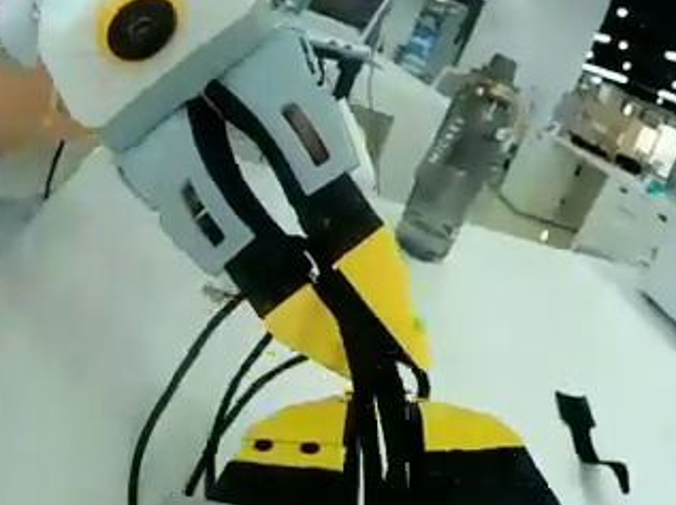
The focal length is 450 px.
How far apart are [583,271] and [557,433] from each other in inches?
18.02

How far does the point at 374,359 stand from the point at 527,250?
24.82 inches

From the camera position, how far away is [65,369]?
0.757 feet

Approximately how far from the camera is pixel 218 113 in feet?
0.545

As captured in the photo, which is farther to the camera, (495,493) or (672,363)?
(672,363)

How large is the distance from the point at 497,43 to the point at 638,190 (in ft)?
9.333

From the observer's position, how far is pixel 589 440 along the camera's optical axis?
0.311 m

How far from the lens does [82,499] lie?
0.556ft

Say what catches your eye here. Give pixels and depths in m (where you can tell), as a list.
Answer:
- black Velcro strap (585, 437): 0.313 m
- clear bottle (463, 165)

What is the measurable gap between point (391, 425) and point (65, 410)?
0.655ft

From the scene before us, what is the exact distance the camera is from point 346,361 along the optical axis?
13.5cm

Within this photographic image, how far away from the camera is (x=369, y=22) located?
2.041 ft

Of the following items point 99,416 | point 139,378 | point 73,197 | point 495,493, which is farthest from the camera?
point 73,197

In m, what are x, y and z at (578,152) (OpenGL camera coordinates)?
(1.927, 0.766, -3.182)

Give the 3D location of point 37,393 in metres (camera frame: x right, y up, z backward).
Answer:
(-0.173, -0.087, -0.207)

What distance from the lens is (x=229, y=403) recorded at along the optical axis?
264 mm

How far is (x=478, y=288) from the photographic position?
515 millimetres

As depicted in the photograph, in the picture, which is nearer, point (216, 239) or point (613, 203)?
point (216, 239)
